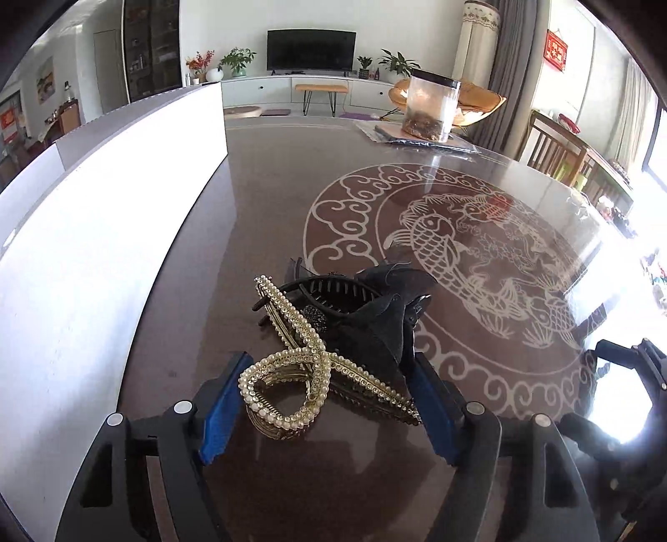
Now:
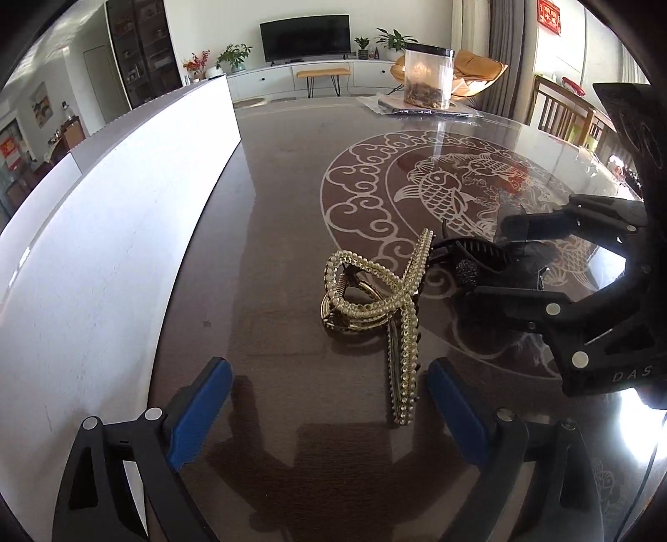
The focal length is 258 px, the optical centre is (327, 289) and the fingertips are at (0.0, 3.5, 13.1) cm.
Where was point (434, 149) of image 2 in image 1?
[427, 186]
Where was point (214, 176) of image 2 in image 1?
[197, 190]
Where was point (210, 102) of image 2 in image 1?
[201, 110]
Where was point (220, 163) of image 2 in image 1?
[204, 176]
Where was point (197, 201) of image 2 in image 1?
[178, 215]
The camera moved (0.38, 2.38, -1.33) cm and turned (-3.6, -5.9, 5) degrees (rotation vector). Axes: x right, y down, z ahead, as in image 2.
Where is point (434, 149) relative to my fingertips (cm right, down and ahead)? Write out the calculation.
In image 1: (427, 186)
Lens distortion: too large to triangulate
Estimated depth ≈ 25.1 cm
Right of the camera ≈ 12.5 cm
Down from the camera ≈ -16.5 cm
Offset = (right, down, depth) − fingertips = (12.5, -16.5, 25.1) − (0.0, 3.5, 13.1) = (12.5, -20.0, 12.0) cm
Between the fingers? no
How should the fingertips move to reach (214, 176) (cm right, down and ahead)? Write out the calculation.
In image 1: (197, 190)
Lens distortion: too large to triangulate
Estimated depth ≈ 22.2 cm
Right of the camera ≈ -11.3 cm
Down from the camera ≈ -11.3 cm
Offset = (right, down, depth) − fingertips = (-11.3, -11.3, 22.2) − (0.0, 3.5, 13.1) = (-11.3, -14.8, 9.1) cm
Between the fingers? no
